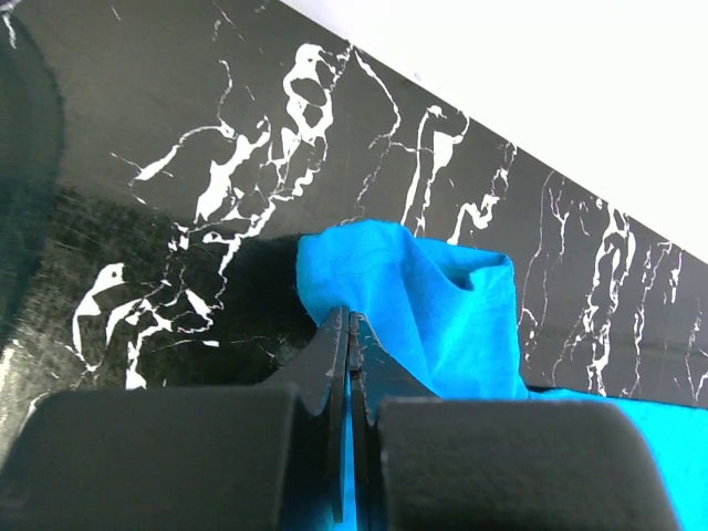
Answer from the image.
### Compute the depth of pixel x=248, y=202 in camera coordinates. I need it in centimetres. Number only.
18.0

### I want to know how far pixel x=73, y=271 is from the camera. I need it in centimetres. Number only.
15.1

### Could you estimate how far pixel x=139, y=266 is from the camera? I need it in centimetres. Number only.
16.1

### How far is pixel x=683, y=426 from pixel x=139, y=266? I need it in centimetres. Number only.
40.1

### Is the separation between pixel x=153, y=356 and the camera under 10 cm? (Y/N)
N

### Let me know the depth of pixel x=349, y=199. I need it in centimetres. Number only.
20.2

